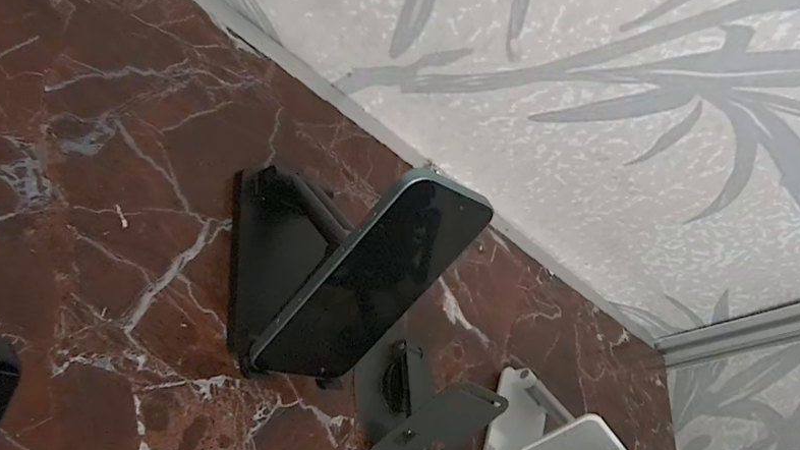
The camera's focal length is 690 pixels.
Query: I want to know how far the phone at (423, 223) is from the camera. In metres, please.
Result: 0.358 m
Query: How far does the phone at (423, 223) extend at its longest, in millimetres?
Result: 146 mm
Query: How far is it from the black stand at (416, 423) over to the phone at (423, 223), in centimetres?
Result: 14.7 cm
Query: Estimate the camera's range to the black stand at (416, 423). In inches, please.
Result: 17.2 in
